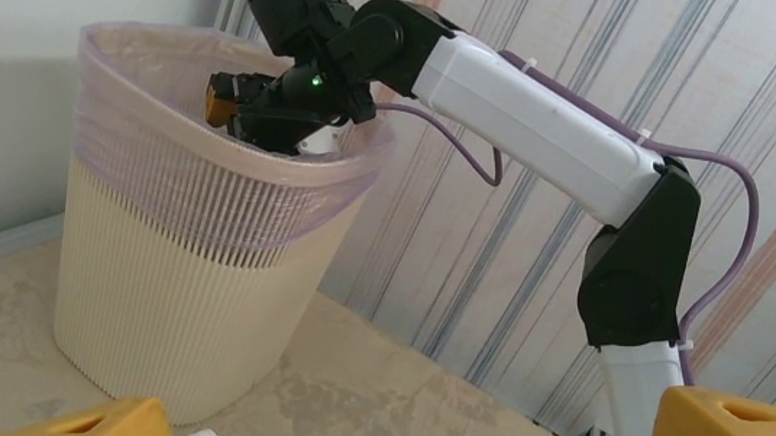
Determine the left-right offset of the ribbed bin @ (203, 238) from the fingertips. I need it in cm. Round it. 15 cm left.
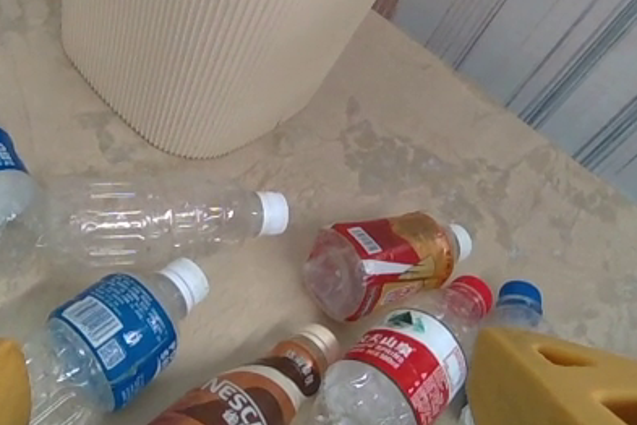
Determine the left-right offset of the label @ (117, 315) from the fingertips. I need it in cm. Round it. 7 cm left.
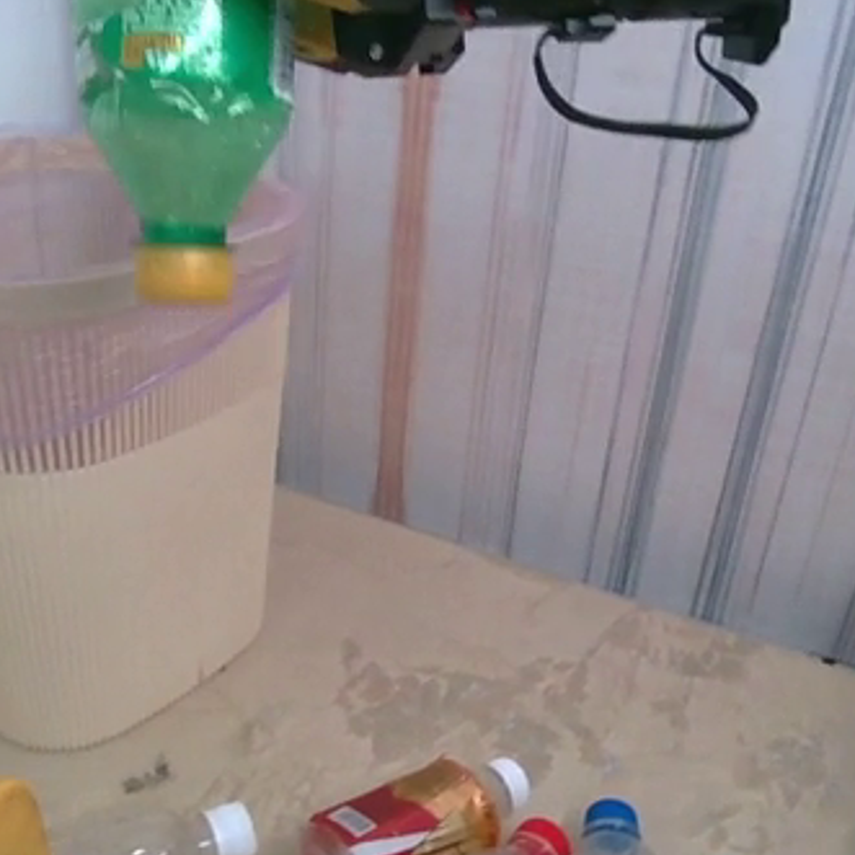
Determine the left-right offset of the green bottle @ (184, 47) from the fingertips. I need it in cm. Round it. 8 cm left.
